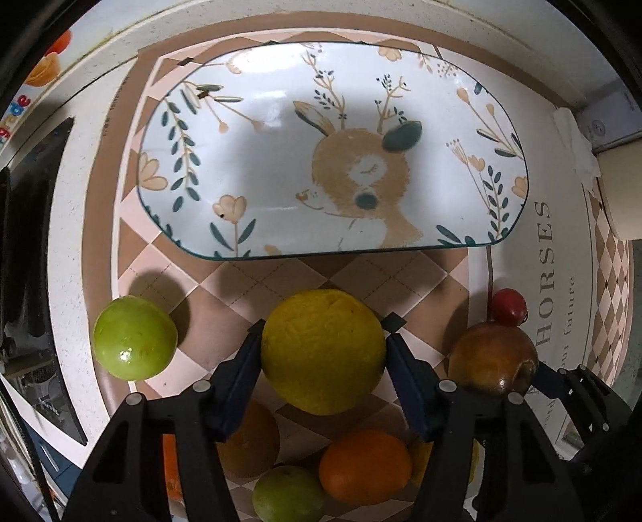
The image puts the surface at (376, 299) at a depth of 0.149 m.
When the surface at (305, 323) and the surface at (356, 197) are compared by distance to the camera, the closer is the surface at (305, 323).
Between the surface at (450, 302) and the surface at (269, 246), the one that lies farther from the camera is the surface at (450, 302).
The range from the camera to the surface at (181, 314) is 0.141 m.
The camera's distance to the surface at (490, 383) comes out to 0.102 m.
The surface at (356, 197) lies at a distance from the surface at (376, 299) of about 0.063 m.
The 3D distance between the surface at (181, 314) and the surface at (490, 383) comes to 0.193 m.
